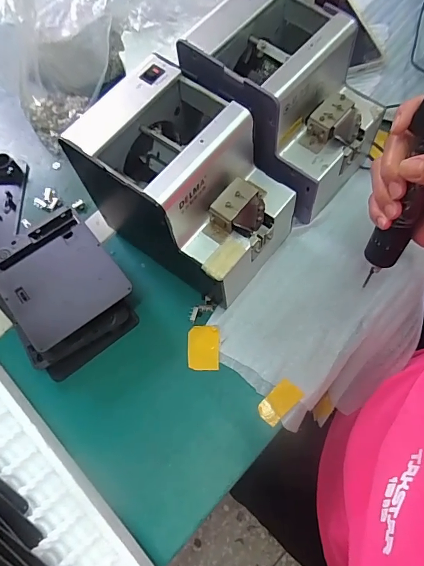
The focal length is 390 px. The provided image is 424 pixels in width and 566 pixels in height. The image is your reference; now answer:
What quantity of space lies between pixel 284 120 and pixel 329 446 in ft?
1.225

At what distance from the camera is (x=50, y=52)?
0.542 metres

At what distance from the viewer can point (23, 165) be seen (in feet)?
1.867

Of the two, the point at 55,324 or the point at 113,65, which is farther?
the point at 113,65

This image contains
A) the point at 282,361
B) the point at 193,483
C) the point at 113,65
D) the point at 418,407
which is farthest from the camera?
the point at 113,65

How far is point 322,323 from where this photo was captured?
1.399 feet

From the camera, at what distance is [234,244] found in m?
0.392

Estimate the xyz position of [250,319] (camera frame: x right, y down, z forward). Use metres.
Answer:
(0.044, 0.042, 0.432)

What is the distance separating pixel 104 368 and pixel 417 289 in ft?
1.167

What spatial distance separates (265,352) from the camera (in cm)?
41.7

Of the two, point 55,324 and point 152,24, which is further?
point 152,24

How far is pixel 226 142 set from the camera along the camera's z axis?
1.213 ft

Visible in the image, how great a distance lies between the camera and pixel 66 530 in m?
0.349

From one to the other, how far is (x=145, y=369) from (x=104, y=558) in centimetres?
17.9

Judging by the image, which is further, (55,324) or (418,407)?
(55,324)

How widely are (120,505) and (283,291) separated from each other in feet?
0.910

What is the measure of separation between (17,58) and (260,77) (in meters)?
0.292

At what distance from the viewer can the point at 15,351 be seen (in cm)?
44.8

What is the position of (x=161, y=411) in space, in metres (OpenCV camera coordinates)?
(-0.051, 0.134, 0.397)

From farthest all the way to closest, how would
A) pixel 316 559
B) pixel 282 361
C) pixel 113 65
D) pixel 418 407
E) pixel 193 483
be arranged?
pixel 113 65 > pixel 316 559 > pixel 282 361 > pixel 193 483 > pixel 418 407

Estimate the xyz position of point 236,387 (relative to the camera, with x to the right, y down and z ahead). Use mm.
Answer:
(27, 113, 405)

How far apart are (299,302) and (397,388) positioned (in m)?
0.139

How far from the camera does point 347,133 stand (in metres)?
0.428
